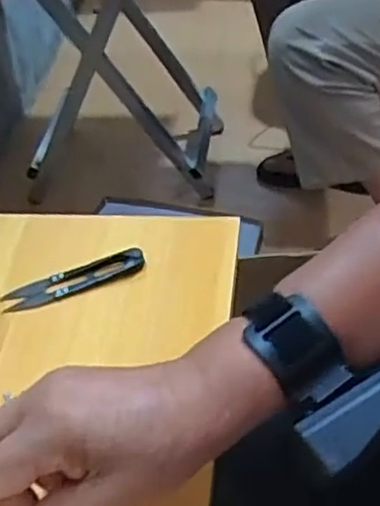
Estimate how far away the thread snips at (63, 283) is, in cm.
47.6
